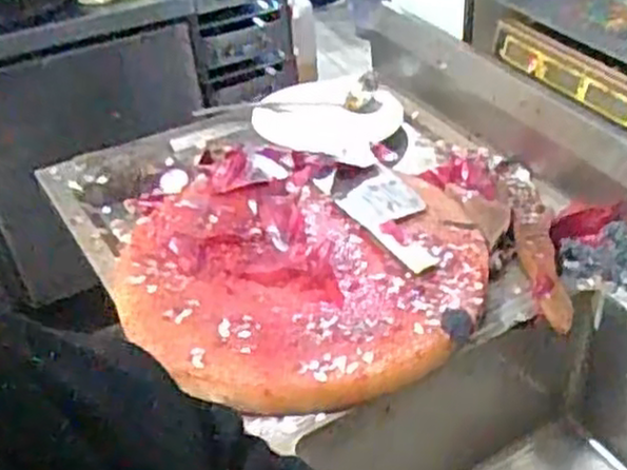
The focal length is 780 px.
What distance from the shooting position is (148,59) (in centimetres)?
176.7

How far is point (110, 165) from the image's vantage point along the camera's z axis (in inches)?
43.75

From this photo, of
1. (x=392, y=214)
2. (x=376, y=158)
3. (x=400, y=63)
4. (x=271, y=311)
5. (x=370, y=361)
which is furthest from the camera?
(x=400, y=63)

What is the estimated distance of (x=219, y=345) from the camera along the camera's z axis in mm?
812

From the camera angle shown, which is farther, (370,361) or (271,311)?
(271,311)

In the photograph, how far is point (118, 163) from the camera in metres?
1.117

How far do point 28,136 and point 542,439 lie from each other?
3.863ft

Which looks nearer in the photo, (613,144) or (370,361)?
(370,361)

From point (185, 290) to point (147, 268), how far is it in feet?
0.213

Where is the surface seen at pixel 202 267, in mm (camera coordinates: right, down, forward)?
(-123, 38, 909)

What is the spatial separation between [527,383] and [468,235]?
0.240 meters

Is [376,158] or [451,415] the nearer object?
[451,415]

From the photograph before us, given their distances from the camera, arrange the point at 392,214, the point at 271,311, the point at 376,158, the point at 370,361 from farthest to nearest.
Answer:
the point at 376,158, the point at 392,214, the point at 271,311, the point at 370,361

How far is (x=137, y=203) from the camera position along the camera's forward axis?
106.6 cm

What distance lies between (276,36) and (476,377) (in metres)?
1.368

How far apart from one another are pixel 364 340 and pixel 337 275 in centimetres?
11.9

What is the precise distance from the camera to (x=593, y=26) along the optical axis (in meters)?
1.038

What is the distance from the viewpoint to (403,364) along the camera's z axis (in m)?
0.760

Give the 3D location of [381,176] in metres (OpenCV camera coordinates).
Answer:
(0.092, -0.077, 1.029)

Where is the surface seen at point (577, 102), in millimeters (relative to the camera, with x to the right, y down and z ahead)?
(351, -177, 1004)

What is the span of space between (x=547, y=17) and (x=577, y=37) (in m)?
0.085

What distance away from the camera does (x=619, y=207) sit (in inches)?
35.12

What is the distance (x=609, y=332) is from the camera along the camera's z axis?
2.880ft
